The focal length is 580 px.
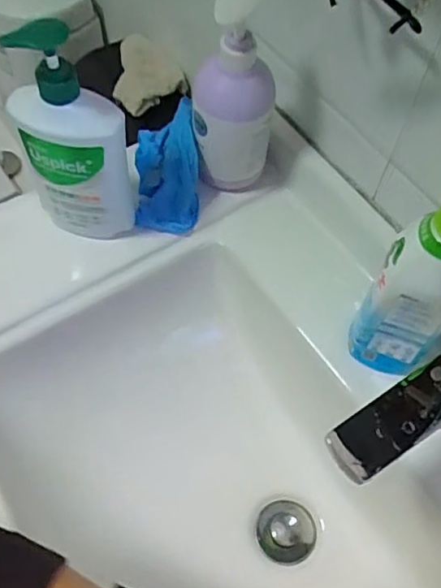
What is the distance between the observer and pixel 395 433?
1.164 ft

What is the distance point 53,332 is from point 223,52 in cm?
29.9

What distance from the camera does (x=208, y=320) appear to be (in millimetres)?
560

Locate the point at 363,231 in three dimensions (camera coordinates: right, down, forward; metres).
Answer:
(0.147, -0.064, 0.599)

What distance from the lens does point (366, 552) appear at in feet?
1.88

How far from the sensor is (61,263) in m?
0.60

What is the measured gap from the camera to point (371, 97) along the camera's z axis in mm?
521

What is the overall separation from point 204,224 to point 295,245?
0.10 meters

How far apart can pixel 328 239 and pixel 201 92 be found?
196 mm

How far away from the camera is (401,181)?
0.56 metres

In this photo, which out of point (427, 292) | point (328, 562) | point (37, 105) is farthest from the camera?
point (328, 562)

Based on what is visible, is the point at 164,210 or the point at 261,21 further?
the point at 164,210

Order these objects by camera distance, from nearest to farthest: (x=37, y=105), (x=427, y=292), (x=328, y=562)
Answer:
(x=427, y=292)
(x=37, y=105)
(x=328, y=562)

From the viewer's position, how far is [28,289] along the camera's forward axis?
630mm

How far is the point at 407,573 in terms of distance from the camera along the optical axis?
0.56 metres

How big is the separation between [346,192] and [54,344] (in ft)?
1.08

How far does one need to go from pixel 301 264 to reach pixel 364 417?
0.28 meters

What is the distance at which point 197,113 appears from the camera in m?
0.56

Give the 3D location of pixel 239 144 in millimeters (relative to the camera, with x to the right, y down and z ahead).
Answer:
(19, -147, 575)

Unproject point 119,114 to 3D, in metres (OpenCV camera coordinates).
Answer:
(-0.081, -0.143, 0.472)

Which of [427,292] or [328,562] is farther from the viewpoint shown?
[328,562]

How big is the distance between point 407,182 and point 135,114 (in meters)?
0.42
